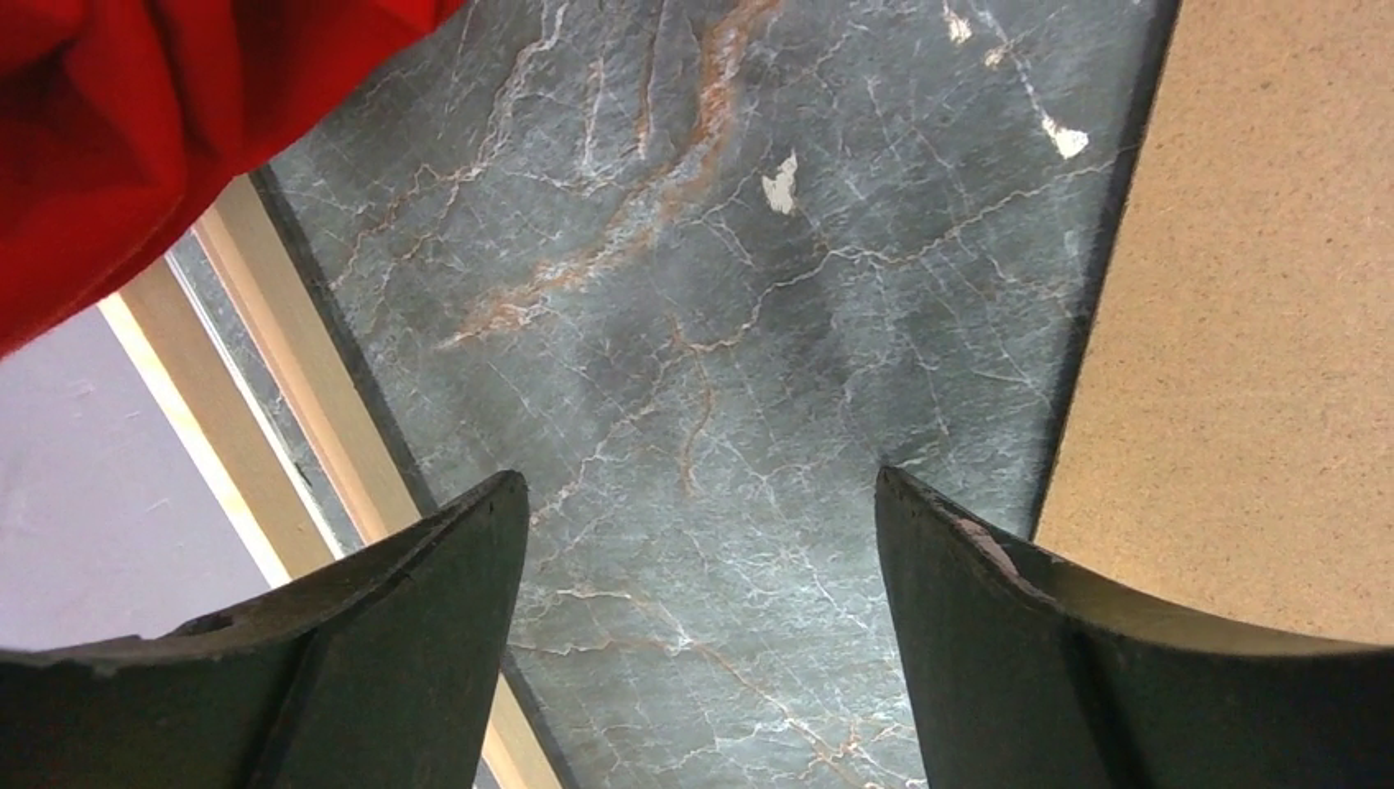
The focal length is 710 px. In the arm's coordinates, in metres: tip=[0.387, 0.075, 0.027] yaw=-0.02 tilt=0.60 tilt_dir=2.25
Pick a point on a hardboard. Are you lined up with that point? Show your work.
Hardboard: at (1222, 492)
Spot straight below the gripper: (727, 450)
Error right in the picture: about 0.094 m
Error up in the picture: about 0.011 m (as if seen from straight overhead; perspective puts the point's pixel below the landing spot)
Picture right, in the arm's axes = (cos(yaw), sin(yaw)) = (cos(-0.02), sin(-0.02)) = (1.000, -0.020)
Picture up, in the arm's axes = (-sin(yaw), cos(yaw)) = (0.020, 1.000)
Move = error right * picture right + error up * picture up = 0.094 * (1.000, -0.020) + 0.011 * (0.020, 1.000) = (0.094, 0.009) m
Goal = tip + move = (0.387, 0.075) + (0.094, 0.009) = (0.481, 0.084) m
Length of the move = sqrt(0.094^2 + 0.009^2) = 0.094 m
Lined up (within 0.02 m)? 0.094 >= 0.02, so no
